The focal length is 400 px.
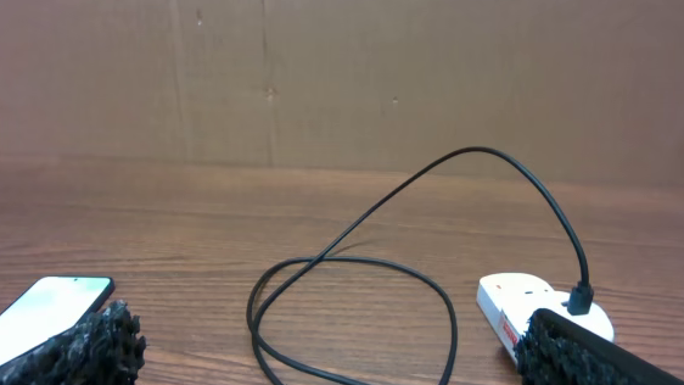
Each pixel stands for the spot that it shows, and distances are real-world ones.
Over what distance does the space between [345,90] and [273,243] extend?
264 mm

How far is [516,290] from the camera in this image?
33.9 cm

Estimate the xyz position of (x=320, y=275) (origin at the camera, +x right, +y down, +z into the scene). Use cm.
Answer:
(-2.1, 8.3, 39.8)

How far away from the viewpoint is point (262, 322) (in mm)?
342

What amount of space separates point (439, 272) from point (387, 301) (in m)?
0.072

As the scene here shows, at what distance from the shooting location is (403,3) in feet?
1.734

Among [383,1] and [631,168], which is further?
[631,168]

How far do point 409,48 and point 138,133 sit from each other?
1.511 ft

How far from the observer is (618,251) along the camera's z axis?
439 millimetres

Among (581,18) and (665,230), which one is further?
(581,18)

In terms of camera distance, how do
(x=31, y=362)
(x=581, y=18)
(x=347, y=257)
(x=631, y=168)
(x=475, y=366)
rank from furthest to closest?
(x=631, y=168)
(x=581, y=18)
(x=347, y=257)
(x=475, y=366)
(x=31, y=362)

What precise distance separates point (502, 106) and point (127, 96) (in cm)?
58.4

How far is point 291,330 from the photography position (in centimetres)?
33.4

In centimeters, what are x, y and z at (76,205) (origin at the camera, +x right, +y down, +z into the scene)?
(-35.8, 1.7, 52.3)

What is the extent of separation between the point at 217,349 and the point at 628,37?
2.018 ft

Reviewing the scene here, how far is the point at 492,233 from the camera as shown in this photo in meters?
0.470

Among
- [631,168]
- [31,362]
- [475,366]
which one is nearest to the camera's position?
[31,362]

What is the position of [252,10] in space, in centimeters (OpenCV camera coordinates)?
(-12.7, -25.9, 55.2)

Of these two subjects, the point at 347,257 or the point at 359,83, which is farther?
the point at 359,83

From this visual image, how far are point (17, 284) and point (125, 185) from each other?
0.220 meters

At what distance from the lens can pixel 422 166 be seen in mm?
625

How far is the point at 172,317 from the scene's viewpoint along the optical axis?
34.7cm

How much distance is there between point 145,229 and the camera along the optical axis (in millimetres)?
472
